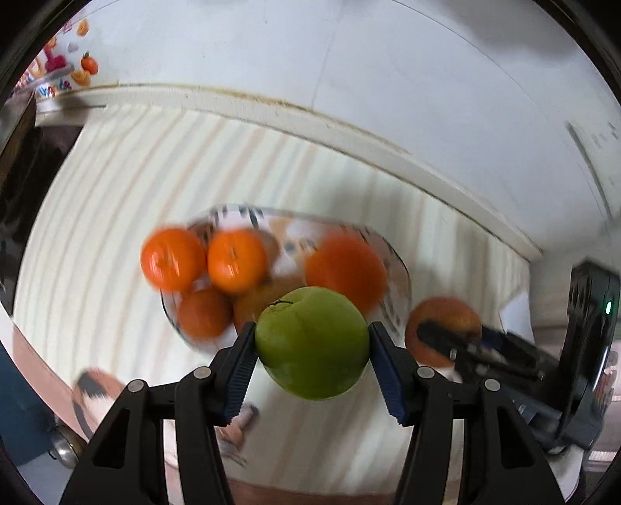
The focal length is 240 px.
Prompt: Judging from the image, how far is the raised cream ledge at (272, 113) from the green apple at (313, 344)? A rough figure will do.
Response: 31cm

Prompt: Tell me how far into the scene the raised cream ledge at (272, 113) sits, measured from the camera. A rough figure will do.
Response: 28cm

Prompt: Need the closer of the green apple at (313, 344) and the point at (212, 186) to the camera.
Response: The green apple at (313, 344)

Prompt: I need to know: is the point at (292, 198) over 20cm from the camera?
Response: Yes

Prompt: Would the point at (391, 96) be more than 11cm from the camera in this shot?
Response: Yes

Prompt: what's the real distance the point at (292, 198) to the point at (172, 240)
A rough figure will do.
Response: 16cm

